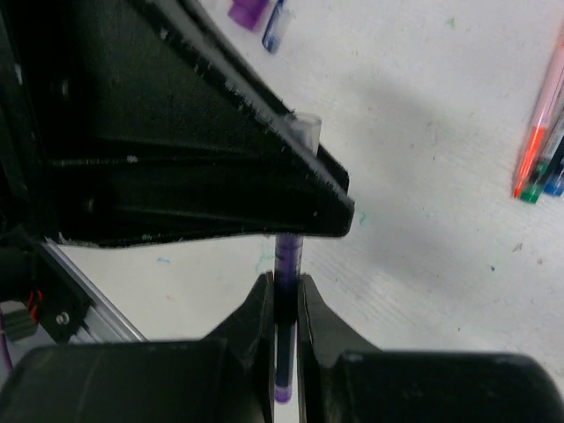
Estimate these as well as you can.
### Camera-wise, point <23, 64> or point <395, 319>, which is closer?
point <23, 64>

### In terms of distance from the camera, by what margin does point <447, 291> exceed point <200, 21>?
0.153 m

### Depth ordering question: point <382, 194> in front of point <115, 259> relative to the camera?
yes

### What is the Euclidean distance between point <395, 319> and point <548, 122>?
0.164 m

